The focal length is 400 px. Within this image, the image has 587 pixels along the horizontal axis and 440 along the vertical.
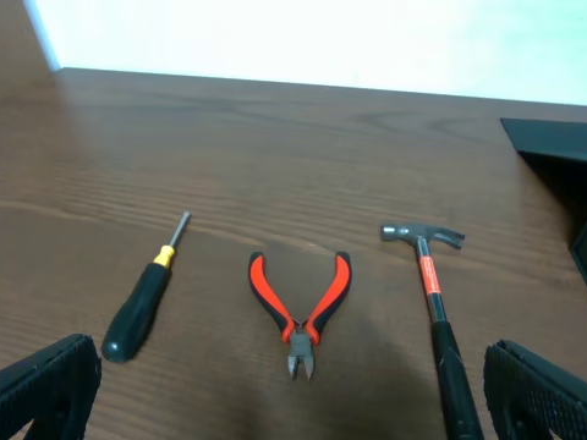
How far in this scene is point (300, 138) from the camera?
1.565 ft

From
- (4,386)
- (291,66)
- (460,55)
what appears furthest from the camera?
(291,66)

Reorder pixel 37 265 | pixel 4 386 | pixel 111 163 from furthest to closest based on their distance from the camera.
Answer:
pixel 111 163, pixel 37 265, pixel 4 386

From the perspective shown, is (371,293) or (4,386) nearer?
(4,386)

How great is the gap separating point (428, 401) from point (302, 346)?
0.268 feet

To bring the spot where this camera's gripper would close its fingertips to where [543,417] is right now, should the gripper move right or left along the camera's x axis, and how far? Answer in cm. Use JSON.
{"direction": "right", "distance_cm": 4.9}

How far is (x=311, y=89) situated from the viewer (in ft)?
1.93

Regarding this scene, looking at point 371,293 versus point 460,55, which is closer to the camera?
point 371,293

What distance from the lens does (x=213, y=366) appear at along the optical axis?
25.4 cm

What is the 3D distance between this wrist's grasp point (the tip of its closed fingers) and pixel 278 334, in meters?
0.18

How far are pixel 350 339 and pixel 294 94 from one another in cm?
40.4

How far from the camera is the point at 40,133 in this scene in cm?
49.6

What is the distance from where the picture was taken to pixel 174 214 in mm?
372

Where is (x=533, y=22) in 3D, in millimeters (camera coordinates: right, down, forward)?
(301, -247, 492)

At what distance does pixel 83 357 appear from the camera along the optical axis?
0.296 ft

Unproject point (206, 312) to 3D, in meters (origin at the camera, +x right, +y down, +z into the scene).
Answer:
(-0.063, 0.067, 0.287)

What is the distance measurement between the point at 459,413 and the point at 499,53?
0.48 m

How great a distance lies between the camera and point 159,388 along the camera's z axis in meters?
0.24

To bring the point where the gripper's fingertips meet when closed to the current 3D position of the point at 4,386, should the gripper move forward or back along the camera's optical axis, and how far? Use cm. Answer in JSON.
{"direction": "back", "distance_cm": 2.8}

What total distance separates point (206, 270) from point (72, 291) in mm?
102

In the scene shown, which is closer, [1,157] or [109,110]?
[1,157]

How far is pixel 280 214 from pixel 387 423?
20.0cm

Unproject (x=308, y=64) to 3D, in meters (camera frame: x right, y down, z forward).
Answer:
(0.023, -0.230, 0.586)

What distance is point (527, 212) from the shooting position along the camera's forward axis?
0.37 meters

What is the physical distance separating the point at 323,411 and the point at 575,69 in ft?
1.79

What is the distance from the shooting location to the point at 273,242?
0.34 meters

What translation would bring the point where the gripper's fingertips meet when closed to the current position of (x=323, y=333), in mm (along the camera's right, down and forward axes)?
(22, 44, 177)
